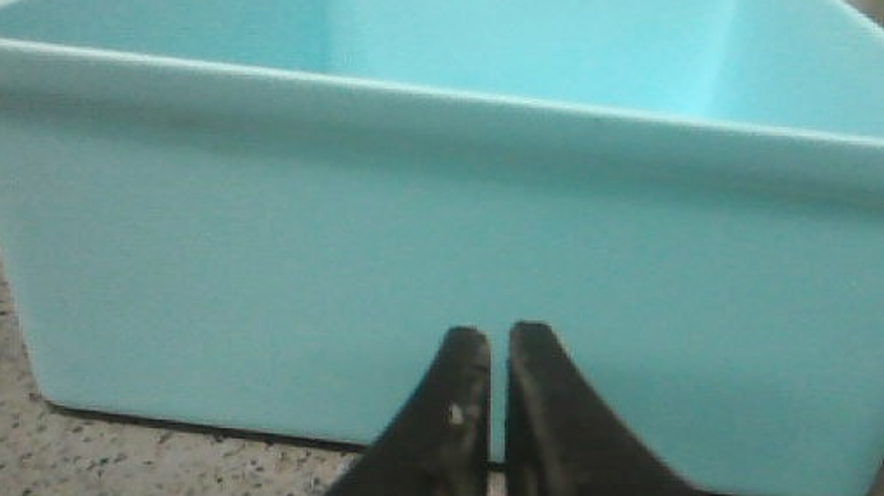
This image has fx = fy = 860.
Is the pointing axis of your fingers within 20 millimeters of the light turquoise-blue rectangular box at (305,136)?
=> No
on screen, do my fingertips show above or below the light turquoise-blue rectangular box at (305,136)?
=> Below
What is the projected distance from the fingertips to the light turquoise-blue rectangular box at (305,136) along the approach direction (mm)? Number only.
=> 75
